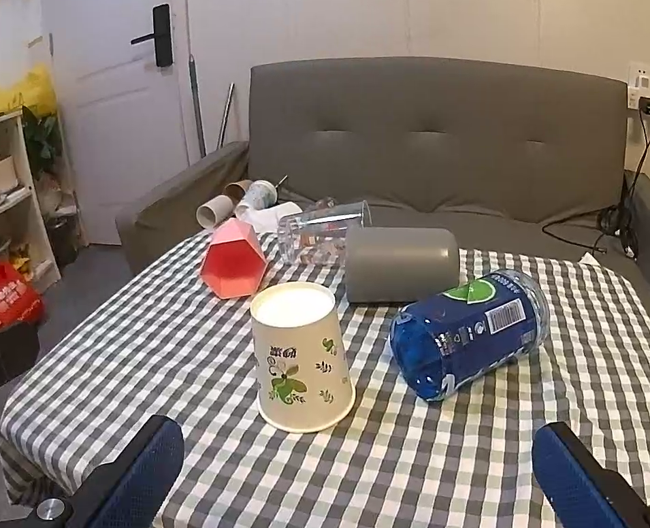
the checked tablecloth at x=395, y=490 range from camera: 0.215 meters
